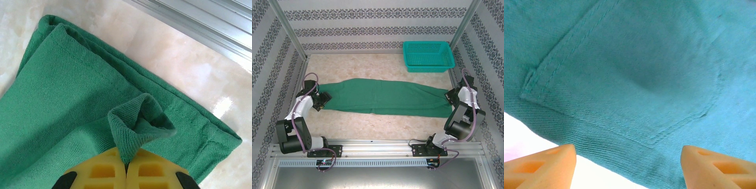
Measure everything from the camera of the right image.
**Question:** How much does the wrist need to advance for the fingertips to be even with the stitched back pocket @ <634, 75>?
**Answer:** 6.2 centimeters

